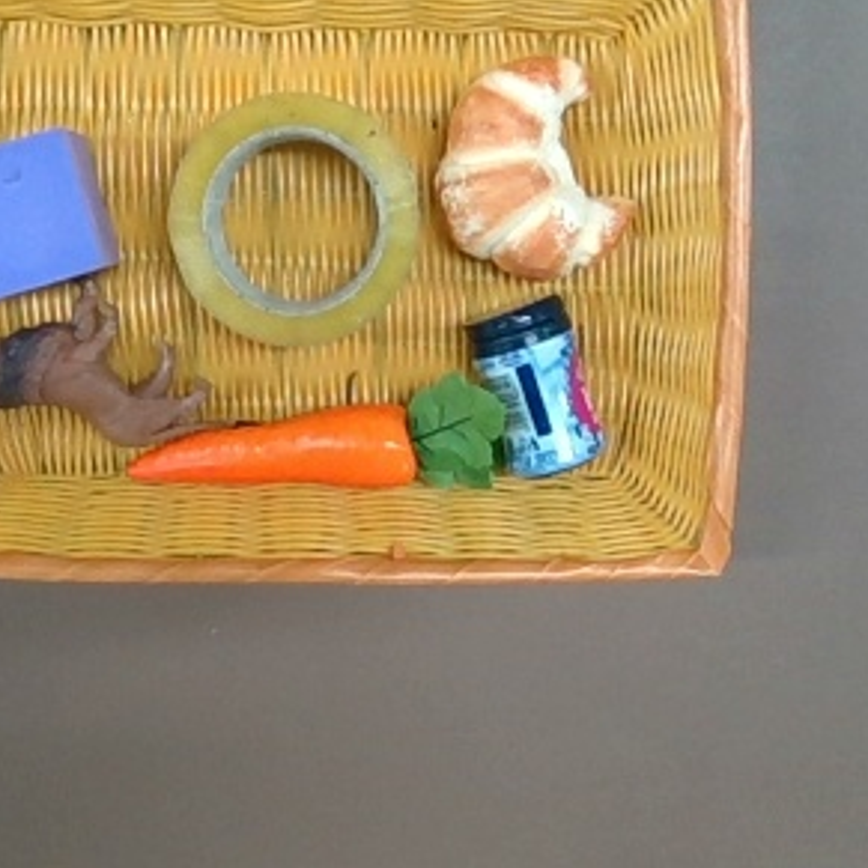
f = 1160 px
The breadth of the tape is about 4.4 inches.
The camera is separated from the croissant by 20.2 inches.
